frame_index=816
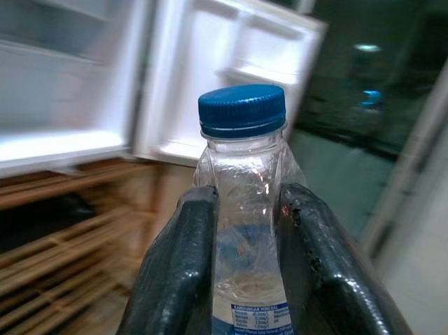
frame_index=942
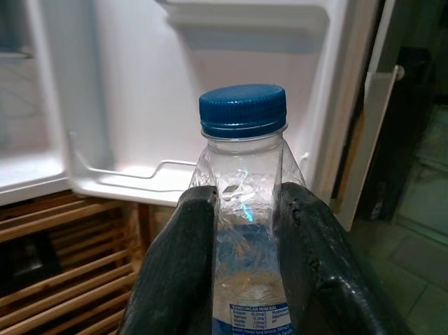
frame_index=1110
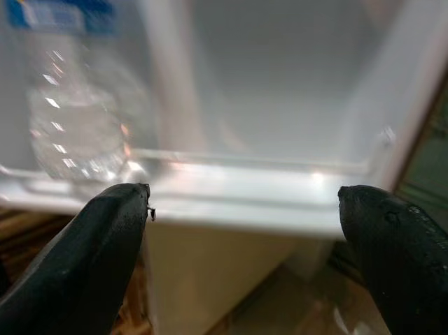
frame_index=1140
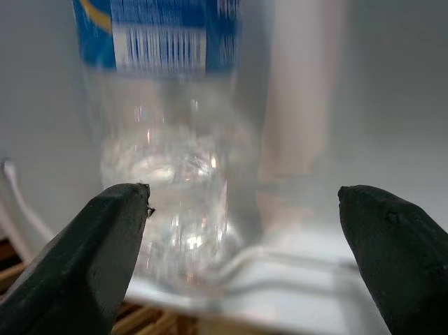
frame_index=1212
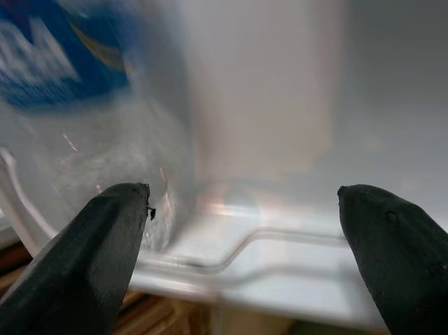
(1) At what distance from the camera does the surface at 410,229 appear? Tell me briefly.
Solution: Its depth is about 6.7 cm.
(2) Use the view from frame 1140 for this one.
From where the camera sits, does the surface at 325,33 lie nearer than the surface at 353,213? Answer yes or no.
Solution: no
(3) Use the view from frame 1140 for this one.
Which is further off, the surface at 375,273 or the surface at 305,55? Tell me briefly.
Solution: the surface at 305,55
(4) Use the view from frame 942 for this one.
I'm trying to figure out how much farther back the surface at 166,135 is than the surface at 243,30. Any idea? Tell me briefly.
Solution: Roughly 7.3 cm.
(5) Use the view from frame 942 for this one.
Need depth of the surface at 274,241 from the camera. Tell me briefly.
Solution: Looks like 9.4 cm.
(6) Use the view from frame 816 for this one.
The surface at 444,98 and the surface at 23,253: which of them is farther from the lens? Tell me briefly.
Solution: The surface at 444,98 is the farther one.
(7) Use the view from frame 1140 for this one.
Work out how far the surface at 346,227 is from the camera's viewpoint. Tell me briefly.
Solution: It's 9.8 cm away.
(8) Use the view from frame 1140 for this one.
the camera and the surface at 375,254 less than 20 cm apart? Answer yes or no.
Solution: yes
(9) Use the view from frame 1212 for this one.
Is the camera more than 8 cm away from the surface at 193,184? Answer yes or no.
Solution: yes
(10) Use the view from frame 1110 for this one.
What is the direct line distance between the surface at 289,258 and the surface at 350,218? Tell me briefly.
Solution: They're about 84.2 cm apart.
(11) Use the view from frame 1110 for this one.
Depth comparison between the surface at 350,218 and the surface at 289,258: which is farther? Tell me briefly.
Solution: Looks like the surface at 289,258.
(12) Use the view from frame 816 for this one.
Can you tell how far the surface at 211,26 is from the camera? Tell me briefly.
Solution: Somewhere near 63.7 cm.
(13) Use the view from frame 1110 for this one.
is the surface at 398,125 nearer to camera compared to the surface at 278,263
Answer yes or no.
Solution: yes
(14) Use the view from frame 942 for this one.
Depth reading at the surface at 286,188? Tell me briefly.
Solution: The camera is 8.9 cm from the surface at 286,188.
